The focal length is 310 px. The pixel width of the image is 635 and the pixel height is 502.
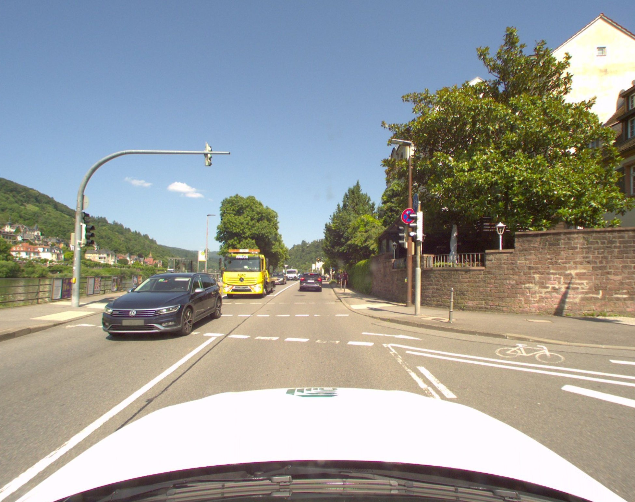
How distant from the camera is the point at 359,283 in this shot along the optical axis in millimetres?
25107

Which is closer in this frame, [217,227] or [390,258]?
[390,258]

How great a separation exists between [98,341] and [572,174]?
14598 mm

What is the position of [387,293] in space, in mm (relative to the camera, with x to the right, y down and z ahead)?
(3586, 2210, 16340)

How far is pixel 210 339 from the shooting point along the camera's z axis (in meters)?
6.95

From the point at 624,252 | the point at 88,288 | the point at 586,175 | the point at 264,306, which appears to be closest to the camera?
the point at 624,252

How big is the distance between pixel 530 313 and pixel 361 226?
18.4 metres

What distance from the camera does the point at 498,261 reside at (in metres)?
10.2

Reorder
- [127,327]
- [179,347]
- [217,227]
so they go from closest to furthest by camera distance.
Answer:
[179,347], [127,327], [217,227]

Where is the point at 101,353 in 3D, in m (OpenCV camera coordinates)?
(-4.07, 1.91, 5.69)

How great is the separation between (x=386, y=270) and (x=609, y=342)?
35.2 ft

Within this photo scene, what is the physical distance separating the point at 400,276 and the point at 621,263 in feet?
22.8

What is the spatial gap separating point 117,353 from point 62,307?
8.88 meters

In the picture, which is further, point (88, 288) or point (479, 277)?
point (88, 288)

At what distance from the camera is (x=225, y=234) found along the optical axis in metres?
62.5

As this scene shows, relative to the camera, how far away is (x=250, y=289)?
702 inches

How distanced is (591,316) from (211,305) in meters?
10.8

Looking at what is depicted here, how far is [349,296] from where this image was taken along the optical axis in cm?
1869

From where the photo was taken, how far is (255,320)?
963 cm

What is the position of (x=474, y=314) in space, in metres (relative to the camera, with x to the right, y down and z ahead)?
(4.82, 1.95, 9.80)

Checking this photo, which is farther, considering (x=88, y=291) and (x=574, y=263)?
(x=88, y=291)

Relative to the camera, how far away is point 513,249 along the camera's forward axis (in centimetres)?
997

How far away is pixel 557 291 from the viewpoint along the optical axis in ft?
30.9
